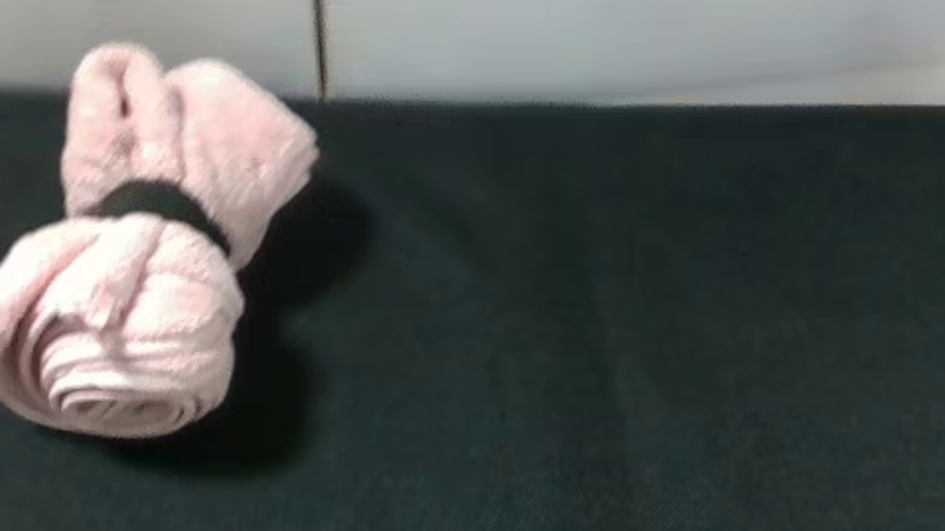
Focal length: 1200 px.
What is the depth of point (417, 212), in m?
0.588
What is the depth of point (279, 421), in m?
0.505
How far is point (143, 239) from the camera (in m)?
0.467
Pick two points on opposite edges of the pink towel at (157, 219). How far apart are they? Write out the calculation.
True span: about 17.8 cm
Edge pixels: (53, 427), (233, 69)
Apparent span = sqrt((233 - 53)^2 + (427 - 69)^2) = 401 px
